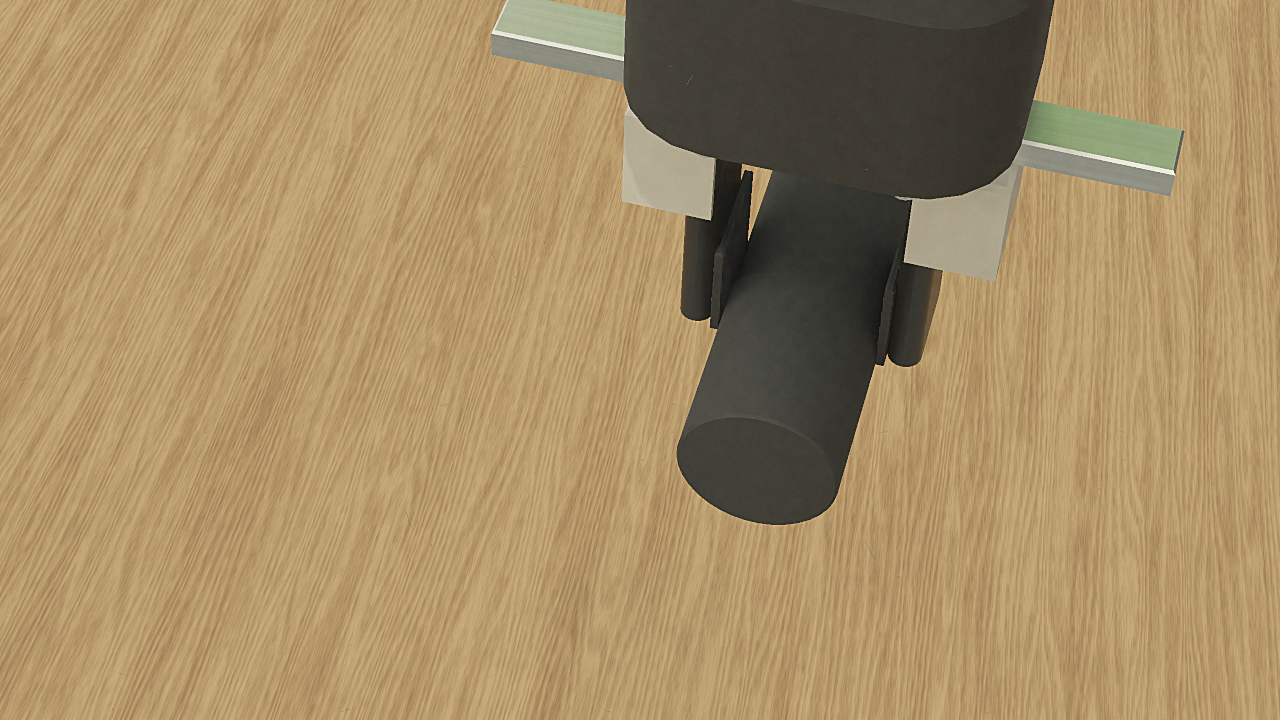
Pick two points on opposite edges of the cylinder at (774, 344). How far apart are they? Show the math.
True span ≈ 2.9 cm
Edges: (718, 328), (872, 373)
Span in pixels = √((872 − 718)² + (373 − 328)²) = 160 px
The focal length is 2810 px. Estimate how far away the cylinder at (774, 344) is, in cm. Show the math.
Depth = focal length × true span / span in pixels = 2810 × 2.9 / 160 = 50.9 cm
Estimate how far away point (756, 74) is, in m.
0.448
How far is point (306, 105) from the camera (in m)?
2.672
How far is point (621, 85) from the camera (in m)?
2.680
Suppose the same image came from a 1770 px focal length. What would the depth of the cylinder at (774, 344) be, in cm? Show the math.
Depth = focal length × true span / span in pixels = 1770 × 2.9 / 160 = 32.1 cm
